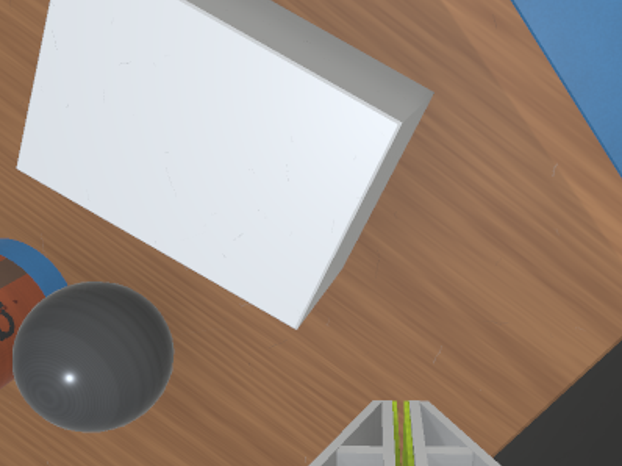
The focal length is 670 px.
> What distance is the ball seen at (92, 357) from the camera at in meters?
0.262 metres
> What's the as-the-crow-flies distance from point (368, 8) to the ball seen at (92, 357) in meters?
0.163 metres
> please estimate depth for point (393, 82)
Answer in meters.
0.225 metres
> How much distance lies between point (358, 407) and point (2, 163), point to point in meters?
0.191 metres
> Say whether point (368, 8) sits closer to the lens than point (33, 316) does. Reply YES or NO.
YES
